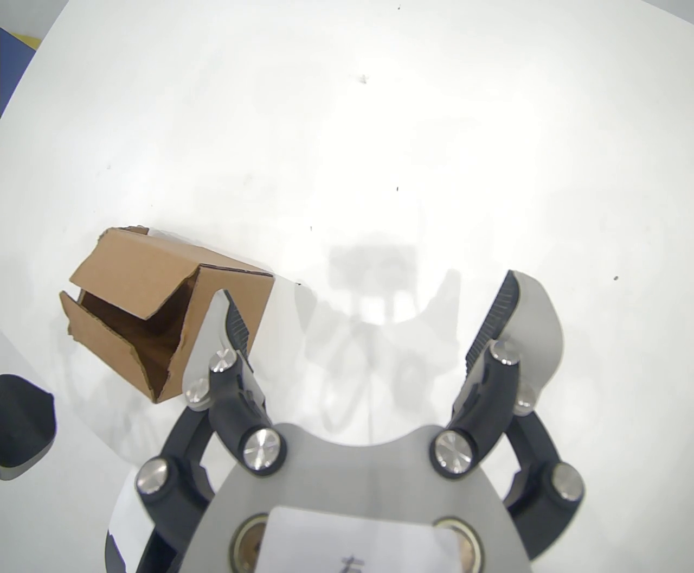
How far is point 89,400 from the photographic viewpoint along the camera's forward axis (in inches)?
9.26

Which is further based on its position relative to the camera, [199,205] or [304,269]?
[199,205]

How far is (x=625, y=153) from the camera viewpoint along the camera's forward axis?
0.18 meters

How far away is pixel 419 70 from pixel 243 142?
0.17m

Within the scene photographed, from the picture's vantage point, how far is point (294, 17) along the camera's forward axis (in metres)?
0.24

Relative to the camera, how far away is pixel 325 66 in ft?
0.74

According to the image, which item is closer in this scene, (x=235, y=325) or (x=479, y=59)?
(x=235, y=325)

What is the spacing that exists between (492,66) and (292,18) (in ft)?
0.64

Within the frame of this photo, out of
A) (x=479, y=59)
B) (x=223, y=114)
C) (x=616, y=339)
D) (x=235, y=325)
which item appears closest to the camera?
(x=235, y=325)

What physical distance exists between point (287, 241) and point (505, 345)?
0.18m

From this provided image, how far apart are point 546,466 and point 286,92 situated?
296 mm

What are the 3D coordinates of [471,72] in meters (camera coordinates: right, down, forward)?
(0.095, -0.165, 0.203)

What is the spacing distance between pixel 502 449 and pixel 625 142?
24.1 cm

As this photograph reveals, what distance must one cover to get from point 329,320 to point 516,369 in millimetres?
147

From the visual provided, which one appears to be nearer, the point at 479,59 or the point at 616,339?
the point at 616,339

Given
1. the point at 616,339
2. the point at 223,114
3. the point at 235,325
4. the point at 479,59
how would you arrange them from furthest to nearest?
the point at 223,114 > the point at 479,59 > the point at 616,339 > the point at 235,325

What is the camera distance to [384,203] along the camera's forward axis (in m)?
0.21

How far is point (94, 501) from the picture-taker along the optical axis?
0.23 metres

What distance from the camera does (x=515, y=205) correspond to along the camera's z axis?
0.19 meters

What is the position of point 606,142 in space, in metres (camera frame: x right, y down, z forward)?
(0.188, -0.099, 0.182)

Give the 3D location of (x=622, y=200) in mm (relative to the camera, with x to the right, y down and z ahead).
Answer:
(193, -54, 177)

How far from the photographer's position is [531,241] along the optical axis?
0.19 m

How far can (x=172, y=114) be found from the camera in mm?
250
